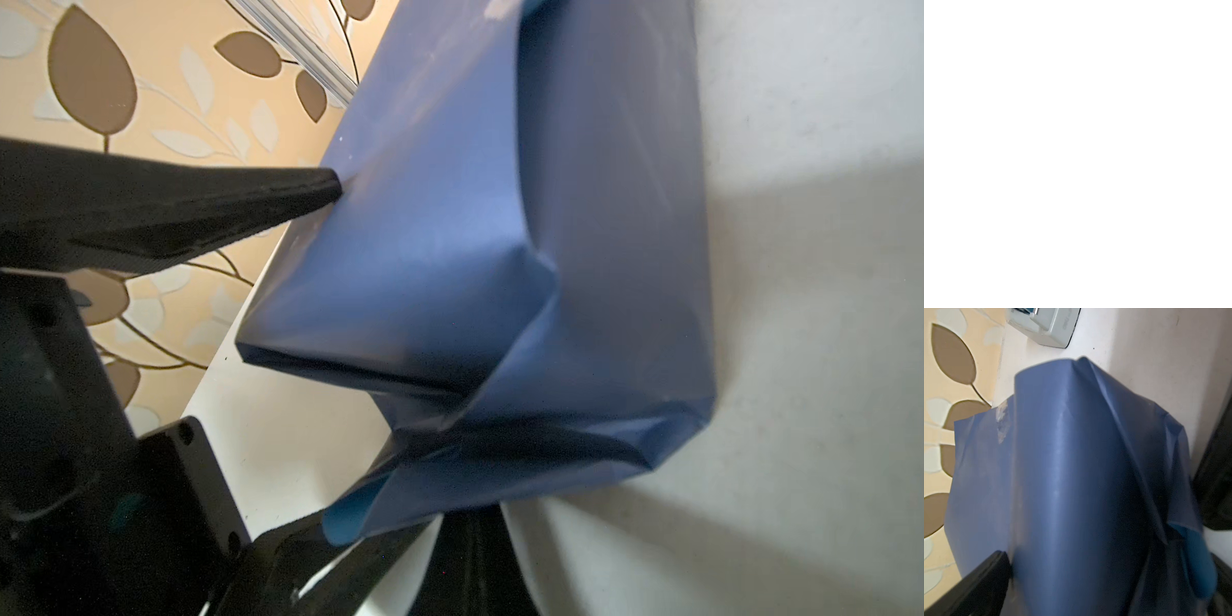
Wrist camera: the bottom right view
sensor-to-grey tape dispenser at column 1045, row 315 distance (centimeters) = 20.2
planar end effector move to the grey tape dispenser at column 1045, row 315 (centimeters) = 6.0 to the left; 12.1 up
